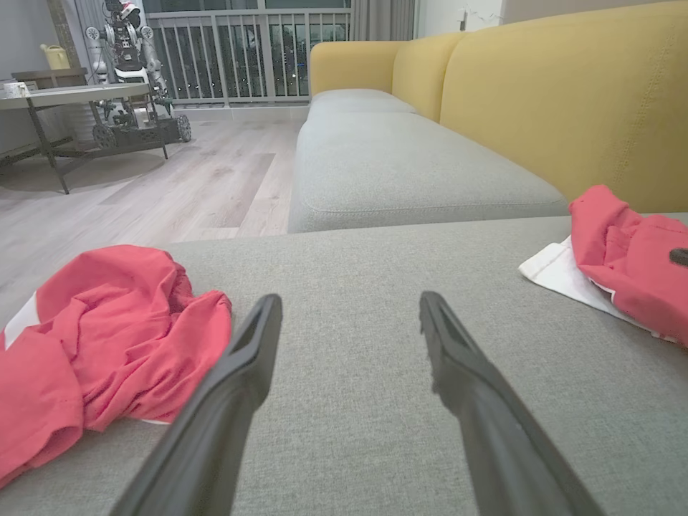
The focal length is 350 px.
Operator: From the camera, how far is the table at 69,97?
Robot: Roughly 168 cm.
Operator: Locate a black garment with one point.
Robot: I'd need a view that shows the black garment, and this one doesn't.
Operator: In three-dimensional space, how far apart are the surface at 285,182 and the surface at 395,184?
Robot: ~127 cm
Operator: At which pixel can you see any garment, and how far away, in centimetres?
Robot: 649,287, 25 cm
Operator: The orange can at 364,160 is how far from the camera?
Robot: No orange can in view, so I can't say.
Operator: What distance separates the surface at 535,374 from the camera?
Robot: I'd say 24 cm.
